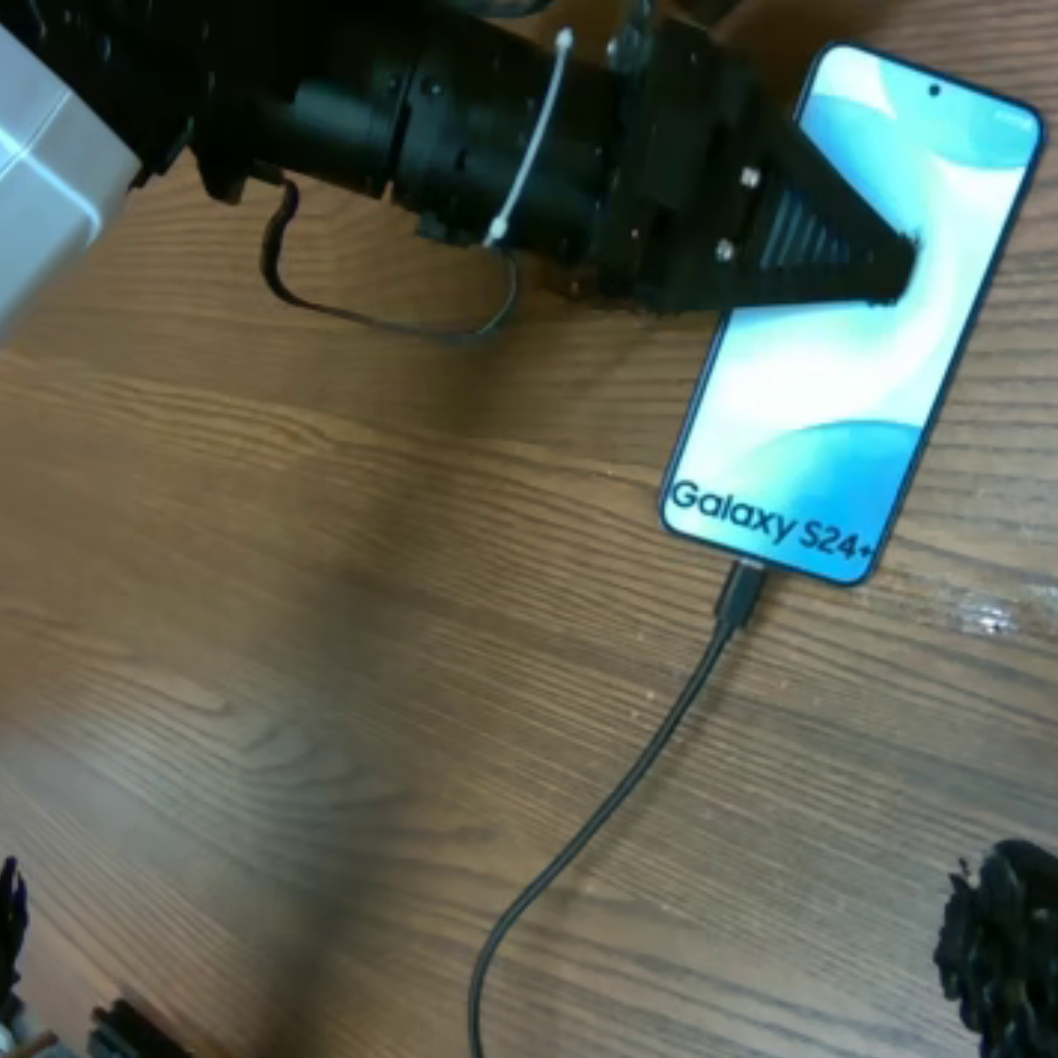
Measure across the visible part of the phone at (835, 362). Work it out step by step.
Physical span ≈ 16.2 cm
Edge pixels: (765, 558), (939, 76)
Apparent span = √((939 − 765)² + (558 − 76)²) = 512 px
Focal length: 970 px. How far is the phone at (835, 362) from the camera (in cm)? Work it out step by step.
Depth = focal length × physical span ÷ apparent span = 970 × 16.2 ÷ 512 = 30.7 cm
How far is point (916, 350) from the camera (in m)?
0.309
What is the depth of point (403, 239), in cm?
45.2
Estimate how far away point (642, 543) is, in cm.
37.6
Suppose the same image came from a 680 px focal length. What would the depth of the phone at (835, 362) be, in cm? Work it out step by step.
Depth = focal length × physical span ÷ apparent span = 680 × 16.2 ÷ 512 = 21.5 cm
